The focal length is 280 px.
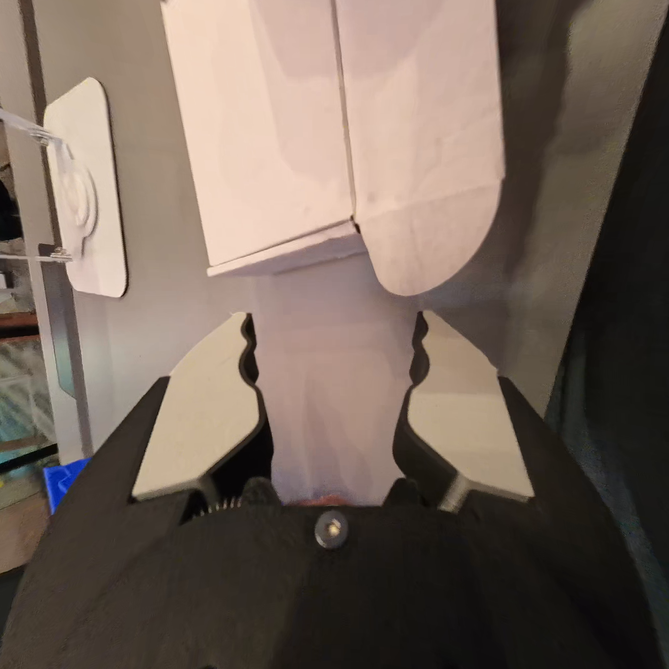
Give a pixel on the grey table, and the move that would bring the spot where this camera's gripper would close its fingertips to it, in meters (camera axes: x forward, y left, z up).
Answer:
(152, 325), offset (0.174, 0.206, -0.001)

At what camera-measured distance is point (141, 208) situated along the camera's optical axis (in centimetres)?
28.9

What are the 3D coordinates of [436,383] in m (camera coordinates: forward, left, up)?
(0.085, -0.031, -0.015)

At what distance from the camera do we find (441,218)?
0.098m

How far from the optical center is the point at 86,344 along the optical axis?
1.382 feet

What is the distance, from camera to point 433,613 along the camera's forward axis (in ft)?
0.132

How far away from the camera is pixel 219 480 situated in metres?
0.063

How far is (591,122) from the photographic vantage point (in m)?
0.115

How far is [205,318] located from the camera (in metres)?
0.266

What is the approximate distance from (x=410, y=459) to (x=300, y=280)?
15.6cm

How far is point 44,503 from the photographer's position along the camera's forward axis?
2704 millimetres

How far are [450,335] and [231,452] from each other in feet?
0.271

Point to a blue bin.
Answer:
(59, 485)

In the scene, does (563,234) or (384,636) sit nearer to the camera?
(384,636)

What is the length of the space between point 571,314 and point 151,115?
1.179ft

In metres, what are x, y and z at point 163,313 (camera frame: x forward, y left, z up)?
(0.301, 0.183, 0.023)

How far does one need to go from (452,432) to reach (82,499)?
8.2 centimetres

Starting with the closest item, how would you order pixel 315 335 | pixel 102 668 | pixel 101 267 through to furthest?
pixel 102 668 → pixel 315 335 → pixel 101 267

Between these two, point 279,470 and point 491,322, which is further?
point 279,470
